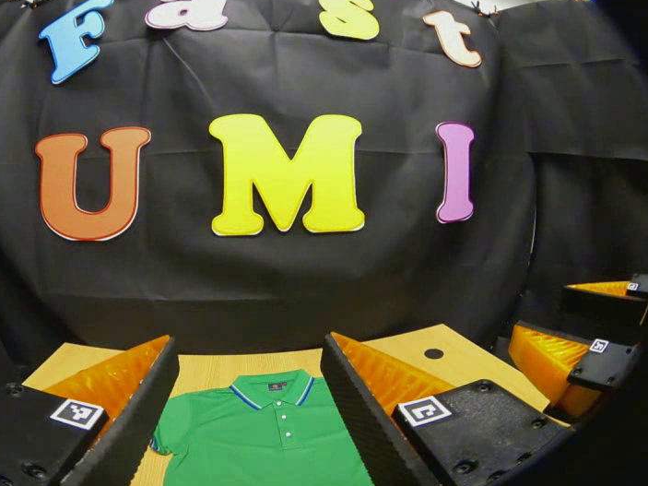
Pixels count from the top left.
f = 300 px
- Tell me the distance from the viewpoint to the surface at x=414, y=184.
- ~0.689 m
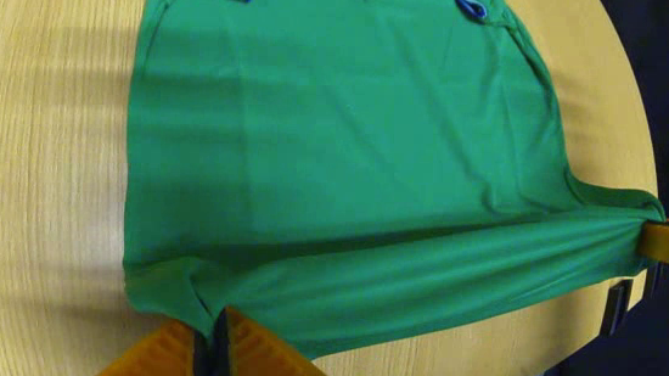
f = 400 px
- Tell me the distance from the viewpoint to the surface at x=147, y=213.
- ~0.184 m
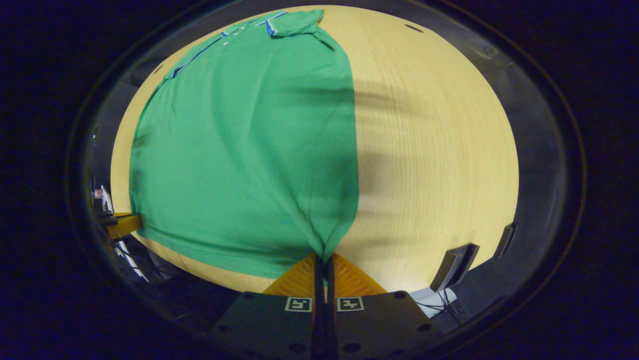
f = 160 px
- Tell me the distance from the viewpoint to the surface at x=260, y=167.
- ~0.117 m
